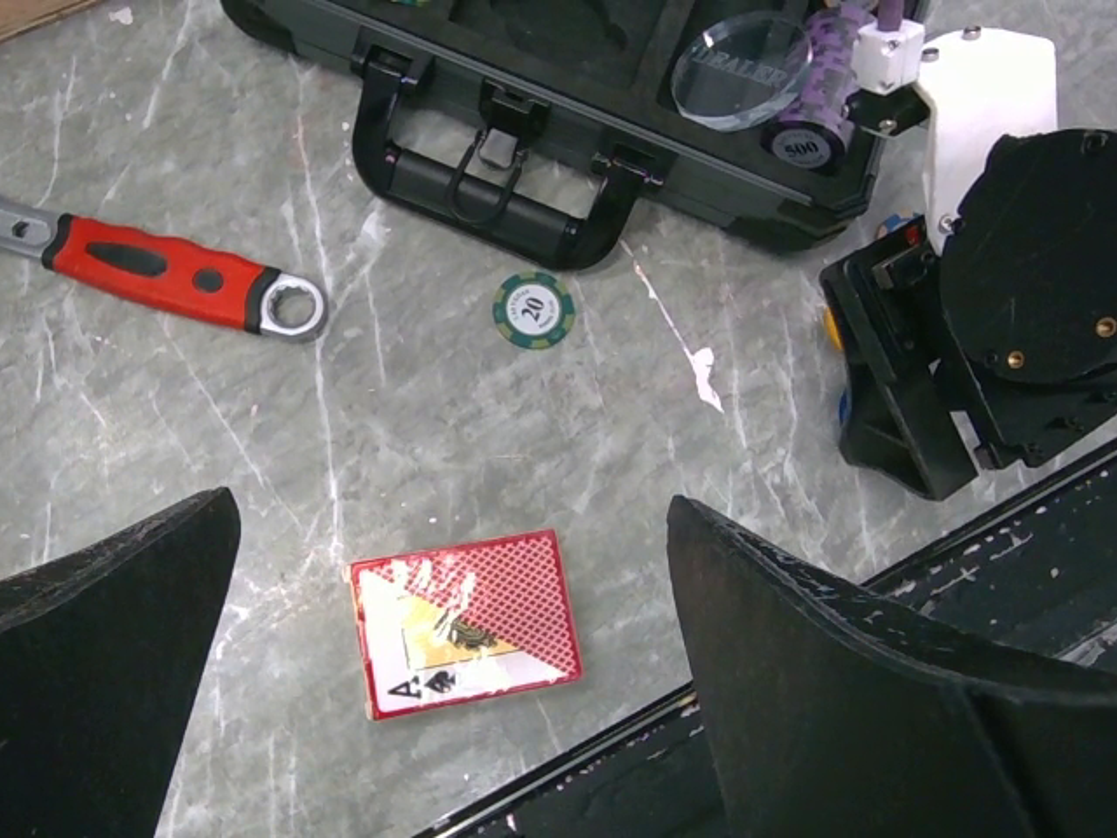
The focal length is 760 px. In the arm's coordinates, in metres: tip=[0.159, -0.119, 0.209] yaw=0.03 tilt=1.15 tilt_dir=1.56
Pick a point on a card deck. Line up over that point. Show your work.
Card deck: pixel (465, 622)
Going straight down, the gripper lands at: (429, 572)
Offset right in the image ~ 0.015 m
Offset up in the image ~ -0.021 m
Image right, in the arm's axes = (cos(yaw), sin(yaw)) = (cos(0.03), sin(0.03)) = (1.000, 0.030)
Image up, in the arm's axes = (-sin(yaw), cos(yaw)) = (-0.030, 1.000)
Move = offset right * image right + offset up * image up = 0.015 * (1.000, 0.030) + (-0.021) * (-0.030, 1.000) = (0.016, -0.021) m
Goal = tip + move = (0.159, -0.119) + (0.016, -0.021) = (0.175, -0.140) m
Length of the move = sqrt(0.016**2 + (-0.021)**2) = 0.026 m
Lined up already (within 0.02 m)? 0.026 >= 0.02, so no
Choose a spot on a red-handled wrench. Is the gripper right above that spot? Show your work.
Red-handled wrench: pixel (74, 248)
Going straight down, the gripper lands at: (429, 572)
Offset right in the image ~ -0.171 m
Offset up in the image ~ 0.147 m
Image right, in the arm's axes = (cos(yaw), sin(yaw)) = (cos(0.03), sin(0.03)) = (1.000, 0.030)
Image up, in the arm's axes = (-sin(yaw), cos(yaw)) = (-0.030, 1.000)
Move = offset right * image right + offset up * image up = -0.171 * (1.000, 0.030) + 0.147 * (-0.030, 1.000) = (-0.175, 0.142) m
Goal = tip + move = (0.159, -0.119) + (-0.175, 0.142) = (-0.016, 0.023) m
Length of the move = sqrt((-0.175)**2 + 0.142**2) = 0.225 m
Lined up (within 0.02 m)? 0.225 >= 0.02, so no
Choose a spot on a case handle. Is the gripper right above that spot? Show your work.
Case handle: pixel (505, 192)
Going straight down, the gripper lands at: (429, 572)
Offset right in the image ~ 0.031 m
Offset up in the image ~ 0.176 m
Image right, in the arm's axes = (cos(yaw), sin(yaw)) = (cos(0.03), sin(0.03)) = (1.000, 0.030)
Image up, in the arm's axes = (-sin(yaw), cos(yaw)) = (-0.030, 1.000)
Move = offset right * image right + offset up * image up = 0.031 * (1.000, 0.030) + 0.176 * (-0.030, 1.000) = (0.026, 0.177) m
Goal = tip + move = (0.159, -0.119) + (0.026, 0.177) = (0.185, 0.058) m
Length of the move = sqrt(0.026**2 + 0.177**2) = 0.179 m
Lined up (within 0.02 m)? 0.179 >= 0.02, so no
